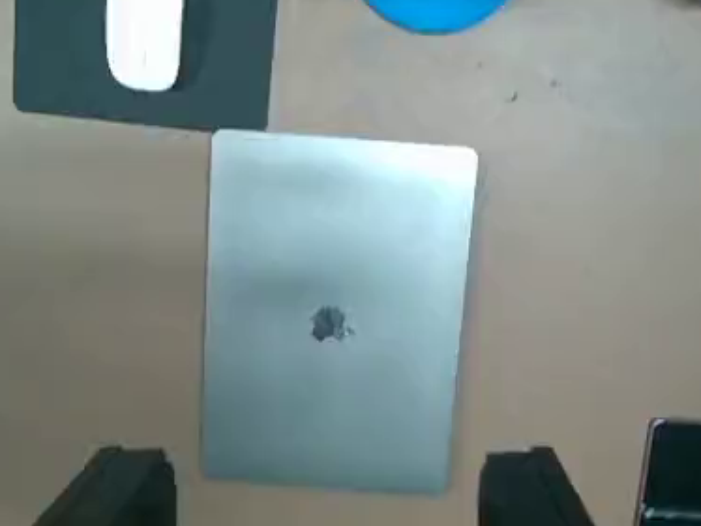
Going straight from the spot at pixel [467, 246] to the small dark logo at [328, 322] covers 5 in.
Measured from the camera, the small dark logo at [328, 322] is 24 in away.
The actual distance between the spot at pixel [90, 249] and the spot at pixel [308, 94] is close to 9 in.
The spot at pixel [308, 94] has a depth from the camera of 22 in.
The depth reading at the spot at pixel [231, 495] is 25 in.
